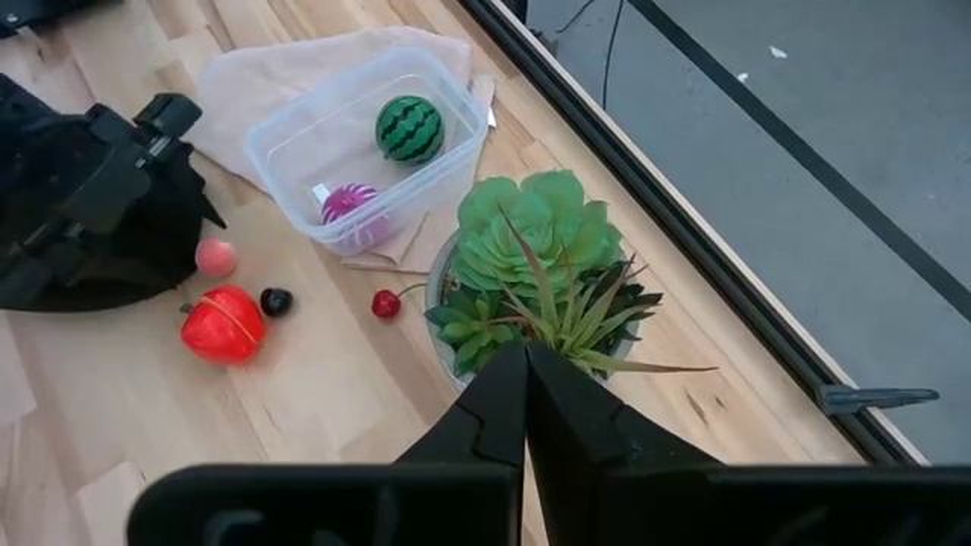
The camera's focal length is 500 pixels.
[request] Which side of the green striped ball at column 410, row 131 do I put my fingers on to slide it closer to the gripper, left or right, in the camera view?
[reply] left
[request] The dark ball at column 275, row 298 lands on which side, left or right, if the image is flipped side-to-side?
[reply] right
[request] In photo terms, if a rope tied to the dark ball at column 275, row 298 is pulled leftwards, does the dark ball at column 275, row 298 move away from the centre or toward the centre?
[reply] away from the centre
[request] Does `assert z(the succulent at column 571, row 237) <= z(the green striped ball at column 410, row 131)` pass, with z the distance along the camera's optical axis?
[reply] yes
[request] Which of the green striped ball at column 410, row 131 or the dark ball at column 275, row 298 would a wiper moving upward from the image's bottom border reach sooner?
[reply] the dark ball
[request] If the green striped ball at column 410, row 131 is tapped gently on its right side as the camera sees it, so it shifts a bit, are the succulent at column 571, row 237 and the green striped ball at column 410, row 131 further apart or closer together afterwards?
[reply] further apart
